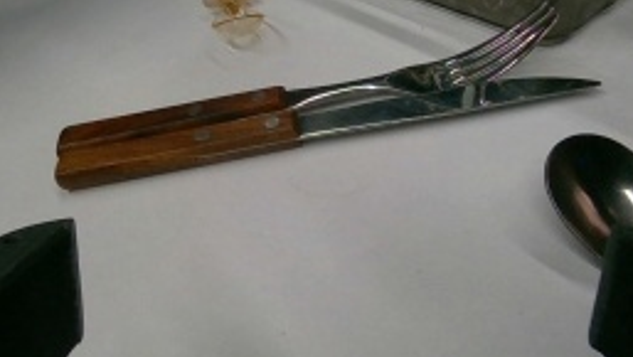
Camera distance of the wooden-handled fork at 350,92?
21.2 cm

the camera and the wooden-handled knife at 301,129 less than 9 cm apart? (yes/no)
No

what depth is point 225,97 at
21.8 cm

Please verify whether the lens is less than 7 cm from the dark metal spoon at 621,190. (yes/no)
No

